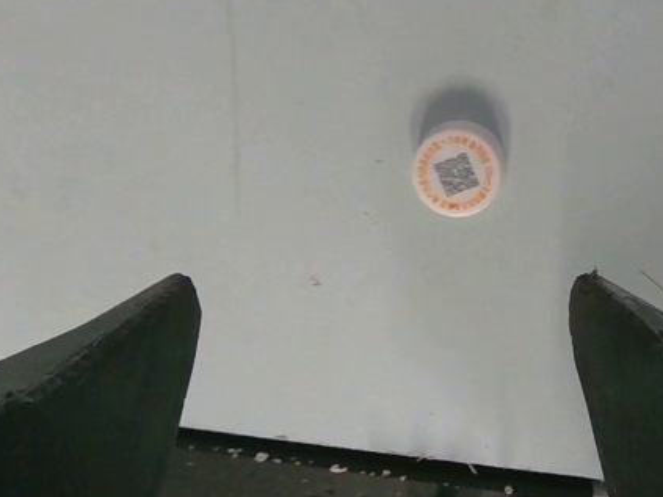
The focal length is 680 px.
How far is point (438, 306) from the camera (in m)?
0.243
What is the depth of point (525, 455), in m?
0.252
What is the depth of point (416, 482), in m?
0.263
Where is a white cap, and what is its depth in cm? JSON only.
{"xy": [460, 155], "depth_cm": 21.4}
